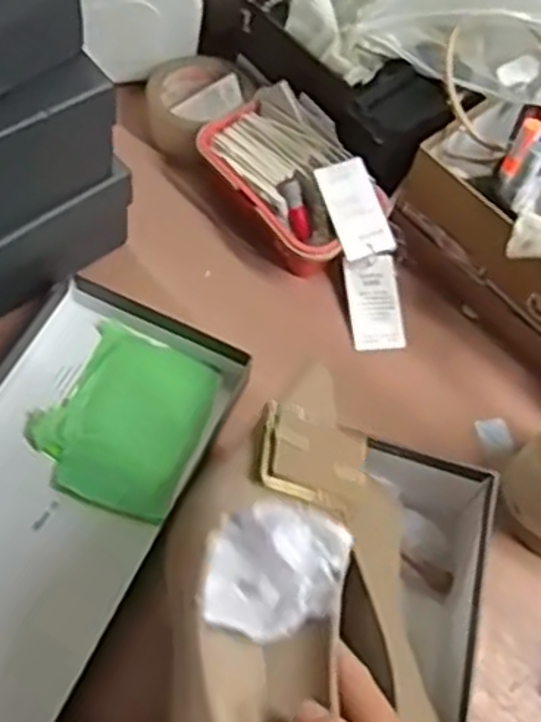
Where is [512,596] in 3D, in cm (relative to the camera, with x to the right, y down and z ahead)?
(16.9, 16.4, 63.1)

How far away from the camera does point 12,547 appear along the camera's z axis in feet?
1.902

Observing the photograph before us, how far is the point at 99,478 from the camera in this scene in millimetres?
612

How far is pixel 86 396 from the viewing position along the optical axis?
2.104 ft

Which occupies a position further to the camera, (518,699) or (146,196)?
(146,196)

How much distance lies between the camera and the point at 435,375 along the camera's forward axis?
0.722 metres

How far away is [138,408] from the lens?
25.31 inches

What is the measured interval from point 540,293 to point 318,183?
0.621ft

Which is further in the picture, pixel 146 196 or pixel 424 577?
pixel 146 196

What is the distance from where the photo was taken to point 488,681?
59.2cm

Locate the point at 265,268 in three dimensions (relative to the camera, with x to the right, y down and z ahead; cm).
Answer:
(-0.5, -8.0, 72.2)

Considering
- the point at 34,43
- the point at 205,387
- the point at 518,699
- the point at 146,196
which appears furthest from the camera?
the point at 146,196

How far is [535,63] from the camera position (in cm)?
68.4

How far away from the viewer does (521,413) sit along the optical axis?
69.7 centimetres

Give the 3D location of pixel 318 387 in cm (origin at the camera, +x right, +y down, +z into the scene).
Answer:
(2.5, 1.3, 46.2)

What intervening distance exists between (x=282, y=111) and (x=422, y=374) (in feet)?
0.830

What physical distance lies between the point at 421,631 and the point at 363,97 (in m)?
0.379

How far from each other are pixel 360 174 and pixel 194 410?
235mm

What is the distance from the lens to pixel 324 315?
0.700 meters

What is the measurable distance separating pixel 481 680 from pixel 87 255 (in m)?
0.419

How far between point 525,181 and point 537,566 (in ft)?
0.912

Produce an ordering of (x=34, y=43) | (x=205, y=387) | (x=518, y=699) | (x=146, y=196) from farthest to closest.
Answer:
1. (x=146, y=196)
2. (x=205, y=387)
3. (x=518, y=699)
4. (x=34, y=43)

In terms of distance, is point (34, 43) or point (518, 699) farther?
point (518, 699)
